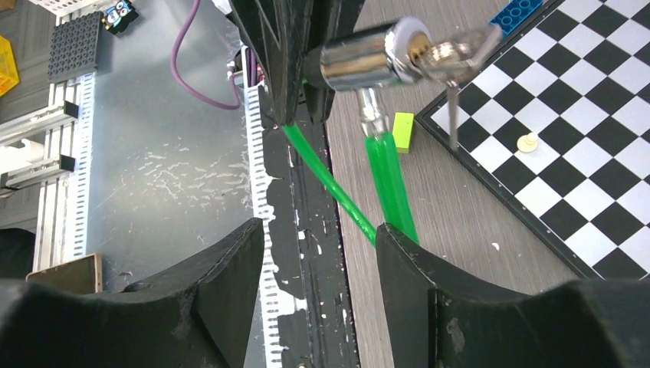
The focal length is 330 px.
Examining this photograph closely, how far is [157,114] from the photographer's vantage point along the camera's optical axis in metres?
0.61

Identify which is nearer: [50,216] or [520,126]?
[520,126]

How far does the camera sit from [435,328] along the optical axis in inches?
2.65

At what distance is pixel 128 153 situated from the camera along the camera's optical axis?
1.986 ft

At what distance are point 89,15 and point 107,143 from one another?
1.012ft

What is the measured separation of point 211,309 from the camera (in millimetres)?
78

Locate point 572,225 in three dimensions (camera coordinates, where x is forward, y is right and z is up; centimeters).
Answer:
(37.0, 27.8, -4.6)

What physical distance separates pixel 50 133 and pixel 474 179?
81.0cm

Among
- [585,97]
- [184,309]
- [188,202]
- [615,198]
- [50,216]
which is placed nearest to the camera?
[184,309]

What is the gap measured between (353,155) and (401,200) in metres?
0.35

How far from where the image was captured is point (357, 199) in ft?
1.54

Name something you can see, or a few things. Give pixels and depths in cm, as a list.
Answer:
- small cream disc (526,142): 39.3 cm

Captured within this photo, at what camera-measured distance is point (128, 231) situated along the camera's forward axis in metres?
0.57

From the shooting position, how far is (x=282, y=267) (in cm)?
47.5

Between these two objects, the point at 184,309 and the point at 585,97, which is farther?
the point at 585,97

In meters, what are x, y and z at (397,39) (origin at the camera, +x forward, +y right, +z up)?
(0.102, 0.022, 0.045)

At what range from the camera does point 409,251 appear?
100 mm

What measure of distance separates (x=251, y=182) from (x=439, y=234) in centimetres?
28.9
